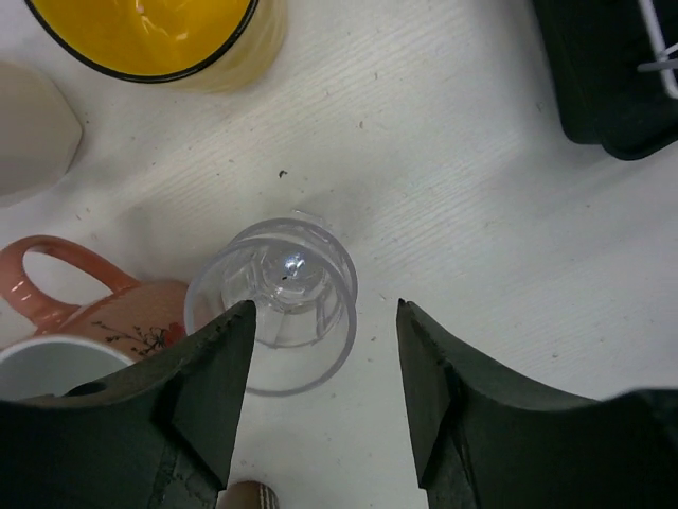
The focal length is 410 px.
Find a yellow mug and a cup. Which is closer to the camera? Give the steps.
Yellow mug: pixel (194, 45), depth ~ 22.0 cm
Cup: pixel (138, 320), depth ~ 18.2 cm
Comparison: 18.2 < 22.0
Closer: cup
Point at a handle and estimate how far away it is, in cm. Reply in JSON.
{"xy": [43, 310], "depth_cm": 17.5}
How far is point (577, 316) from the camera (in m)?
0.27
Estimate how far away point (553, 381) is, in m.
0.28
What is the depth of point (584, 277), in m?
0.26
